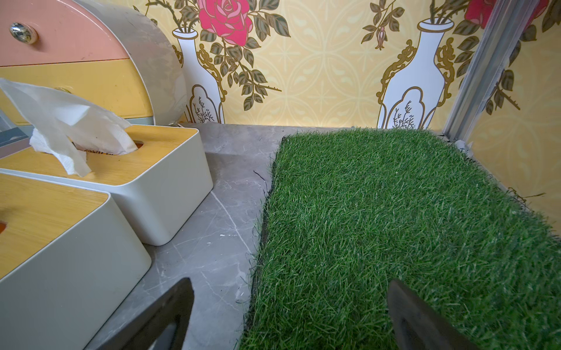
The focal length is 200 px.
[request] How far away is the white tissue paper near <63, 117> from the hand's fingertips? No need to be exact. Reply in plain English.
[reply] The gap from the gripper tips to the white tissue paper near <63, 117> is around 253 mm.
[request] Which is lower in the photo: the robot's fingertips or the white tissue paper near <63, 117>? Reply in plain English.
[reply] The robot's fingertips are lower in the photo.
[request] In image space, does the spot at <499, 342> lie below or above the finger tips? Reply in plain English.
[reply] The spot at <499, 342> appears below the finger tips in the camera image.
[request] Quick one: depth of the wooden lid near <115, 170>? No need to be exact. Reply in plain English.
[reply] Along the camera's viewing axis, the wooden lid near <115, 170> is 212 mm out.
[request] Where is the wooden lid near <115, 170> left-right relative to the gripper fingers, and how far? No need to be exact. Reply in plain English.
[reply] The off-center distance of the wooden lid near <115, 170> from the gripper centerline is 187 mm left.
